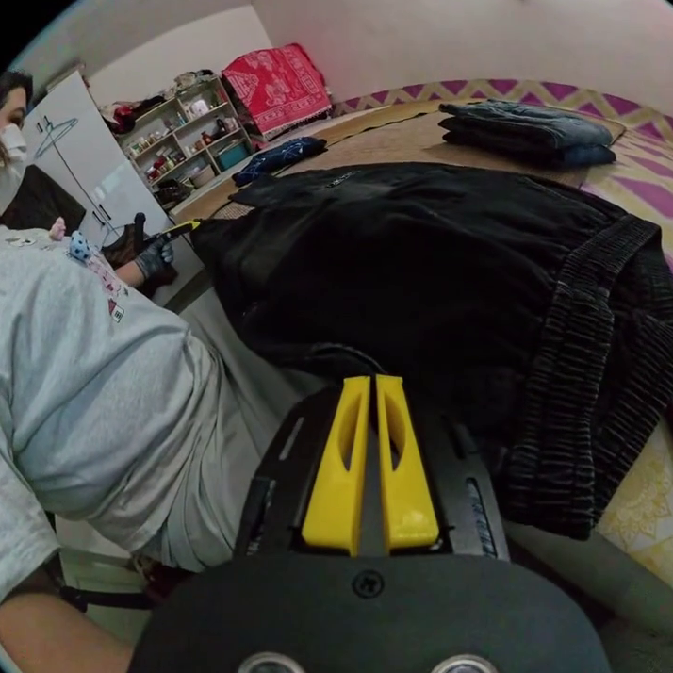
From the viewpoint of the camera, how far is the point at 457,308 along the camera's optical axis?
20.6cm

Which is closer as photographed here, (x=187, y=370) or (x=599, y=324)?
(x=599, y=324)

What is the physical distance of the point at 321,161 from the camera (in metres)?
0.797

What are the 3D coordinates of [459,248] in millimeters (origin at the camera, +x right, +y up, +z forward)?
(109, 84, 223)

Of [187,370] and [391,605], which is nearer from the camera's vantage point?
[391,605]

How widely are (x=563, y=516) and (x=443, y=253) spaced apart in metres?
0.226

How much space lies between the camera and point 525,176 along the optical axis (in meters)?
0.316

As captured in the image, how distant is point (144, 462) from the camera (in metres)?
0.315

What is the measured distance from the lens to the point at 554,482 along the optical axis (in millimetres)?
101

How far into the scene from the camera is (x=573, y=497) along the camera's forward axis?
0.088 meters

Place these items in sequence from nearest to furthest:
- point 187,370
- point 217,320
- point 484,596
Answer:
point 484,596, point 187,370, point 217,320

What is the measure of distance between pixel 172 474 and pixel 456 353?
43.5 cm

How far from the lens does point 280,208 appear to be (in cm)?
49.7

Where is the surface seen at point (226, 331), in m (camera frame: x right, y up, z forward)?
(-0.248, 0.017, 0.584)

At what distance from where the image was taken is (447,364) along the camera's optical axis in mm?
197

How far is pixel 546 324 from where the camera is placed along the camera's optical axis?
0.156 meters

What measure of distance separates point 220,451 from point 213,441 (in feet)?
0.070

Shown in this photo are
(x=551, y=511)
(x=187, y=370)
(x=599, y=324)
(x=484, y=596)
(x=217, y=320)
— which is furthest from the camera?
(x=217, y=320)

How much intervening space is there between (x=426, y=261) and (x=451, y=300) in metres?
0.048

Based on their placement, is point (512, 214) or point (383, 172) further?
point (383, 172)

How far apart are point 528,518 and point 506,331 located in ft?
0.438

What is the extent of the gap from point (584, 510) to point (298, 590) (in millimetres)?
150

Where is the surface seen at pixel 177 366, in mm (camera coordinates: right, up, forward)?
(-273, -41, 418)
